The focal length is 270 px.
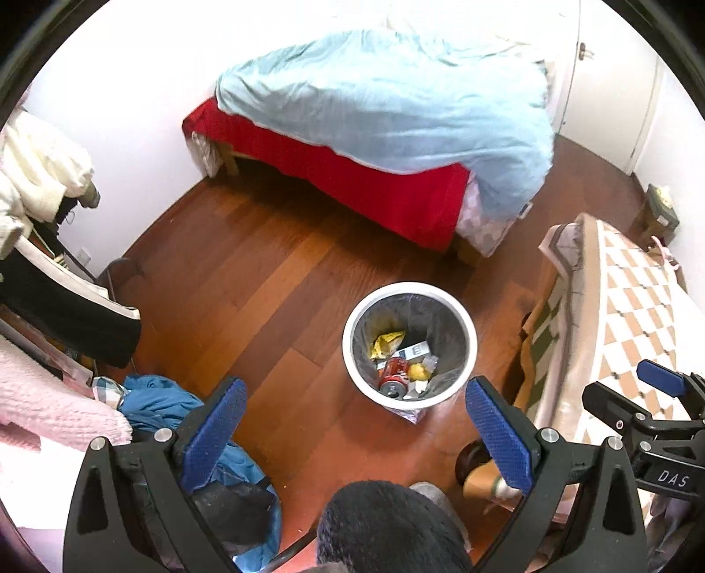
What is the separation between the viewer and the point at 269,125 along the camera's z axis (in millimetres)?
806

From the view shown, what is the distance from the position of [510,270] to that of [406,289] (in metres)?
0.565

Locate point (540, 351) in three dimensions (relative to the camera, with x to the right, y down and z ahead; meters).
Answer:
(0.412, 0.118, 0.485)

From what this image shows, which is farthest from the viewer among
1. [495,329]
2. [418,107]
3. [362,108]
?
[495,329]

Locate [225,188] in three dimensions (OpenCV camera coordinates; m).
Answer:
(-0.716, -0.614, 1.299)

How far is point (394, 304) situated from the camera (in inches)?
22.38

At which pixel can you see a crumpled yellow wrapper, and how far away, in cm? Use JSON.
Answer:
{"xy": [386, 343], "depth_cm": 62.1}

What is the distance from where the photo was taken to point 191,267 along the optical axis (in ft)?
3.301

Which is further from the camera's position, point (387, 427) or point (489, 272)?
point (489, 272)

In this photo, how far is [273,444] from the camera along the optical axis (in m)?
0.636

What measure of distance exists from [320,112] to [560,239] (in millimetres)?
745

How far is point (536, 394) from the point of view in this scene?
0.393 m

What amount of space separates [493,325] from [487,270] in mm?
212

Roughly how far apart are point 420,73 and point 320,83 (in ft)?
0.992

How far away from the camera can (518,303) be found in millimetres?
788

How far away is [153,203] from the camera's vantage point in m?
1.103

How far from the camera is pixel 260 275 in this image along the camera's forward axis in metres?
0.942

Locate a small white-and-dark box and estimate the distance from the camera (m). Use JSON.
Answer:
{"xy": [414, 351], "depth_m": 0.626}

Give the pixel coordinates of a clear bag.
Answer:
[449,331]

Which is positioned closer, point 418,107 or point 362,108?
point 418,107
